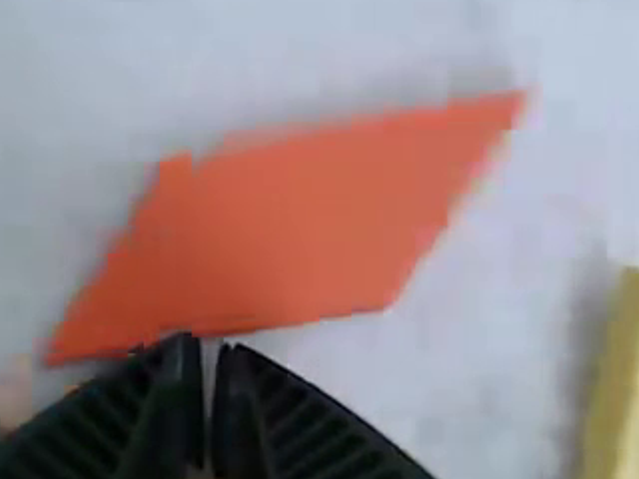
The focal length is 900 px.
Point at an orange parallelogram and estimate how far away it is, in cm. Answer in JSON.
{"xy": [284, 226], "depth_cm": 12.9}
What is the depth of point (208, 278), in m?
0.13
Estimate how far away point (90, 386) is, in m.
0.11
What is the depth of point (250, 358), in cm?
11.8
